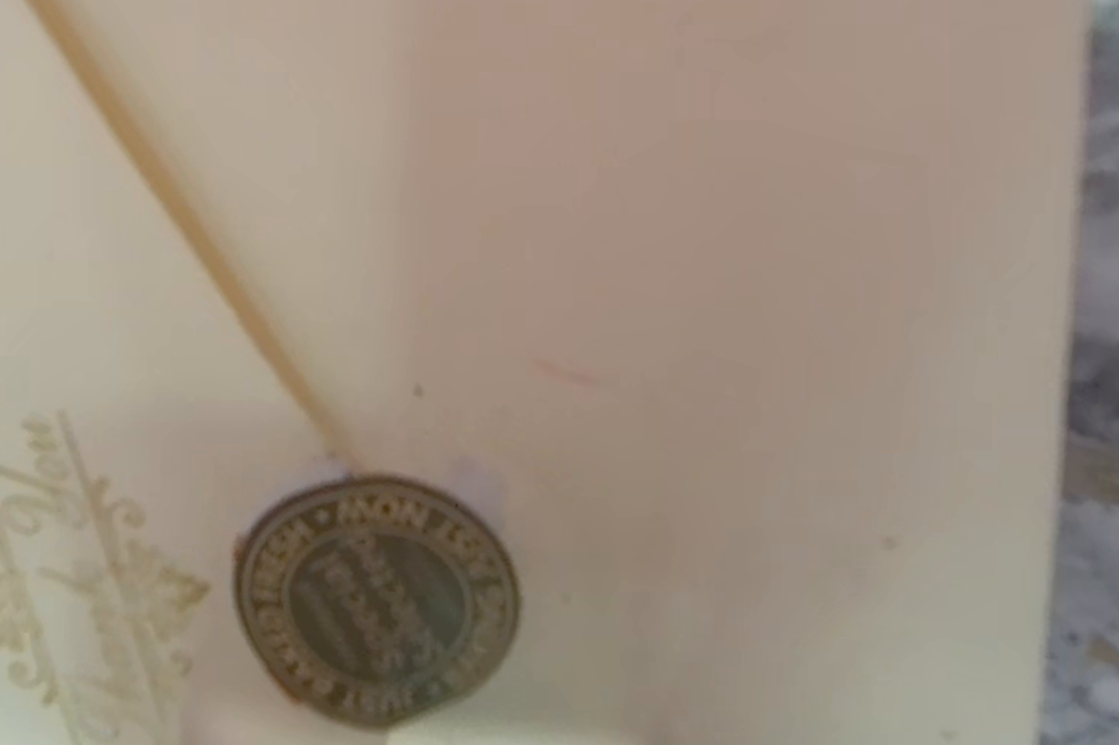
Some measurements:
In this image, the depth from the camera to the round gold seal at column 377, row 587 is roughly 8.7 centimetres.
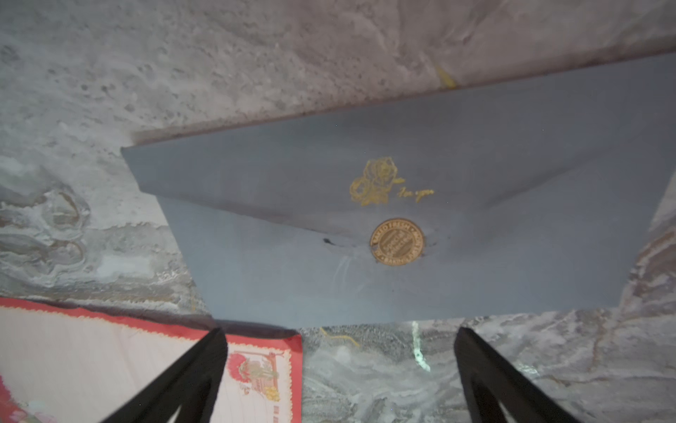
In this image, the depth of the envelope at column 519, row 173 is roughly 9.8 centimetres.
